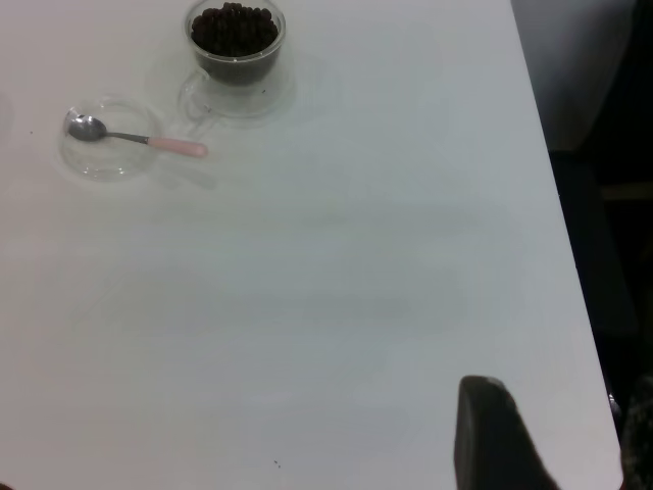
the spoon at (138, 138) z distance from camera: 56.0 centimetres.
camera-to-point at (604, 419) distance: 46.7 centimetres.
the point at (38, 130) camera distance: 55.8 centimetres.
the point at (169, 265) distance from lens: 50.5 centimetres.
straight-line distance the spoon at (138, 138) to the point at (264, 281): 18.2 centimetres.
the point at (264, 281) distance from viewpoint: 50.3 centimetres.
